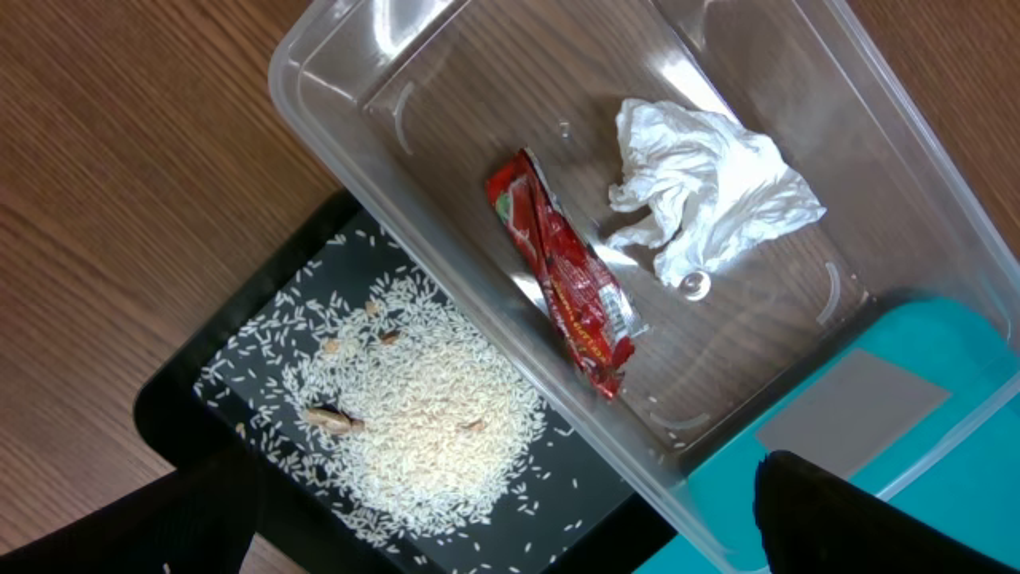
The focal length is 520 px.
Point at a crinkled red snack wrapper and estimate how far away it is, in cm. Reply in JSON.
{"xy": [593, 316], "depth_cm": 29.0}
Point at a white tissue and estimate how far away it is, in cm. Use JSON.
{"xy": [717, 184], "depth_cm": 24.7}
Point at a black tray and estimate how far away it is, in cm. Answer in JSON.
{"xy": [188, 424], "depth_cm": 29.8}
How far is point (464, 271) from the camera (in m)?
0.238
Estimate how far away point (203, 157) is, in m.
0.286
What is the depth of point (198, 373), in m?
0.307
